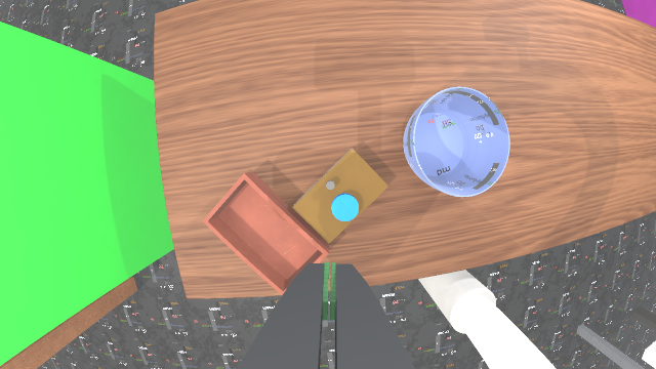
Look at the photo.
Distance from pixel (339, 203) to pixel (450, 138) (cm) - 19.4 centimetres
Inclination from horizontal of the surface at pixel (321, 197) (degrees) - 0 deg
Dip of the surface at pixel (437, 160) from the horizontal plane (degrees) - 0 deg
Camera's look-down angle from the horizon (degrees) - 85 deg
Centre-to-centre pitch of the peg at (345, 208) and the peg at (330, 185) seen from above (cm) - 3.6 centimetres
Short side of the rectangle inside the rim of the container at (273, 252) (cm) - 8.0 centimetres
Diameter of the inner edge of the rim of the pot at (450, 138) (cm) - 12.6 centimetres
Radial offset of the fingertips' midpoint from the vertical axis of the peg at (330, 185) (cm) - 1.1 centimetres
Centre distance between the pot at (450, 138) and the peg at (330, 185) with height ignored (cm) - 16.6 centimetres
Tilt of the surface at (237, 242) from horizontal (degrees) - 88 deg
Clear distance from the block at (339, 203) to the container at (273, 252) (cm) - 0.6 centimetres
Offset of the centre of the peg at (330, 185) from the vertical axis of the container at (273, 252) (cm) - 11.5 centimetres
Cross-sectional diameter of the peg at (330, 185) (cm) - 1.1 centimetres
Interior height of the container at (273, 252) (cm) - 4.2 centimetres
